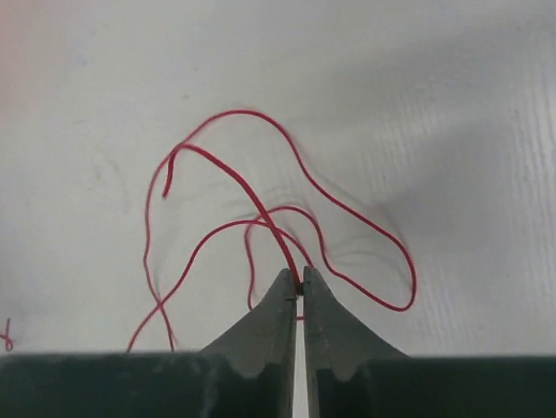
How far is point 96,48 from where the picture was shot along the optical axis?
26.0 centimetres

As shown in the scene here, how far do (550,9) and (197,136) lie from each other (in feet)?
0.577

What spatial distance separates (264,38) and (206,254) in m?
0.126

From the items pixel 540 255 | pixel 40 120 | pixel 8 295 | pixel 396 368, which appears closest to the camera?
pixel 396 368

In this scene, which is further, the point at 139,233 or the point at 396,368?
the point at 139,233

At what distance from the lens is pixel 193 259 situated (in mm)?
259

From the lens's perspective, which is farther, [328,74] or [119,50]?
[119,50]

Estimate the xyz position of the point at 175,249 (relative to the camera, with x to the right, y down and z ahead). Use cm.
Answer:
(-6.4, 2.5, 26.4)

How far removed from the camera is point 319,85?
0.670 ft

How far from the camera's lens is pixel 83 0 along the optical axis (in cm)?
25.8

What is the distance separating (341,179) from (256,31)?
86 mm

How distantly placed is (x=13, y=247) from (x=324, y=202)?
0.261 m

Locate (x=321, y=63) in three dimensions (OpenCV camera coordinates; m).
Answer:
(0.021, -0.069, 0.202)

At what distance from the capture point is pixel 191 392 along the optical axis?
3.2cm

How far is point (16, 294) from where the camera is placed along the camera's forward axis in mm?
345

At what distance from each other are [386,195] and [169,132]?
0.428ft

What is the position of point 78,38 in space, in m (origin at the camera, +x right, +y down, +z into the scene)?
(-0.121, -0.104, 0.265)

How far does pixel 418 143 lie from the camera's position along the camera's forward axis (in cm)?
18.9

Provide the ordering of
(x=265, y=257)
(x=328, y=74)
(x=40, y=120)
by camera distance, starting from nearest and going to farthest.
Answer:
(x=328, y=74), (x=265, y=257), (x=40, y=120)

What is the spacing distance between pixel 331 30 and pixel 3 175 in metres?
0.267

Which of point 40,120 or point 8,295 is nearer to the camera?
point 40,120

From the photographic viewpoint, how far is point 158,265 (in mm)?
272

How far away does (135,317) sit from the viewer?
29.1 centimetres
